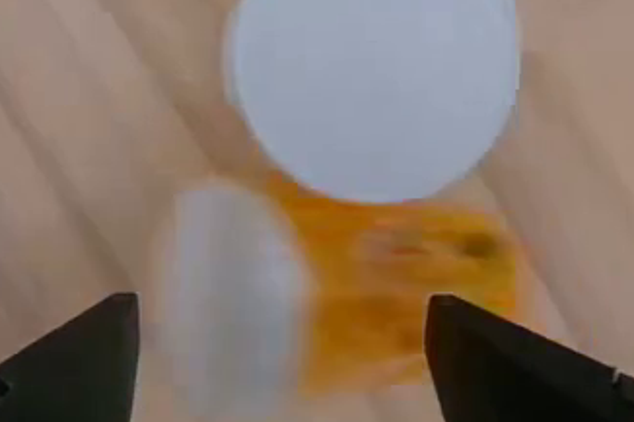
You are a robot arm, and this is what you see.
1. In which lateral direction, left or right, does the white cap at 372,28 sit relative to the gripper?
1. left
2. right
2
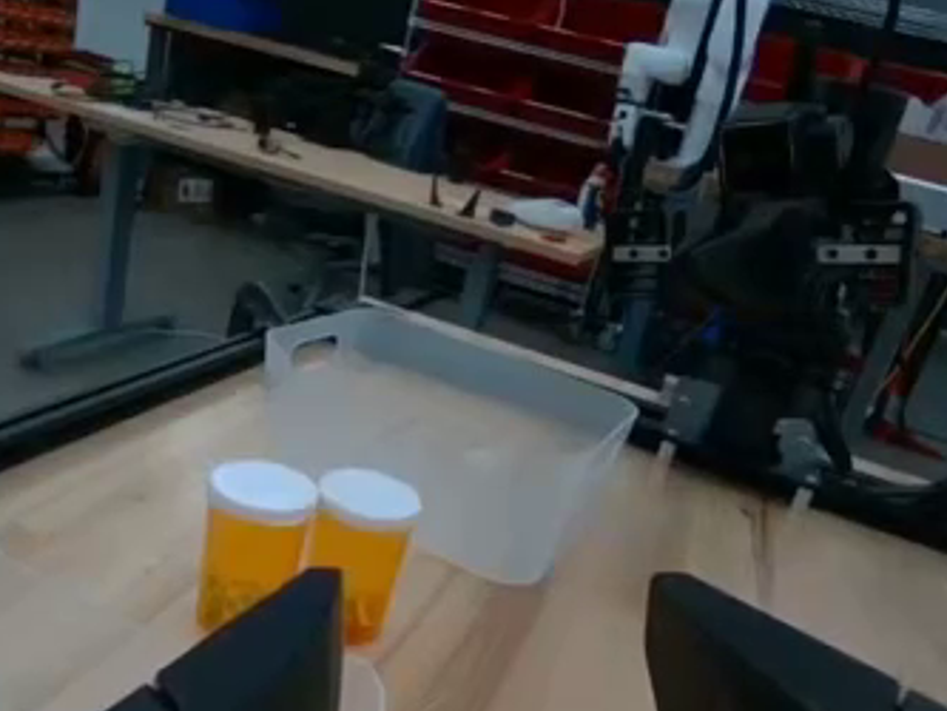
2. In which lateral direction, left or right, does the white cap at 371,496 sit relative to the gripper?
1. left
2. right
1
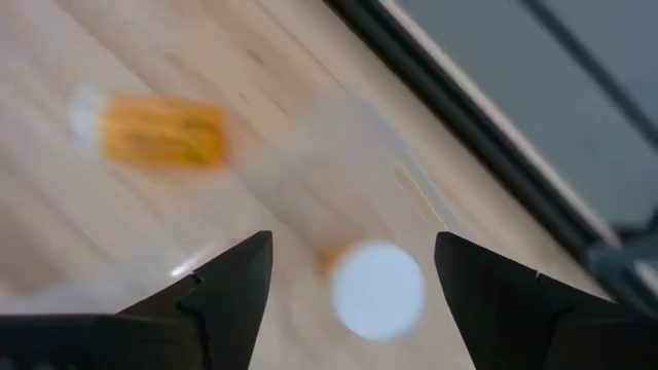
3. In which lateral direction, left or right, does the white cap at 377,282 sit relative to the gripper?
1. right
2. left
1
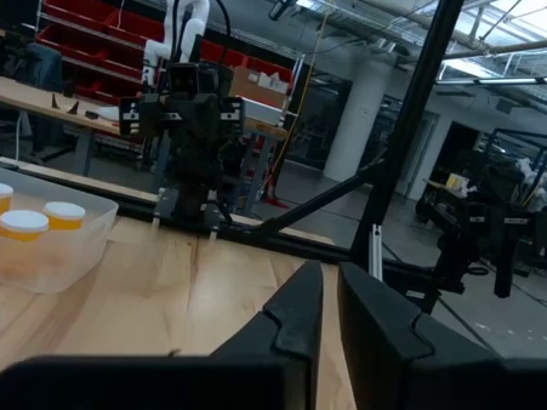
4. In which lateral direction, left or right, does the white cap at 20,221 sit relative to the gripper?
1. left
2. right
1
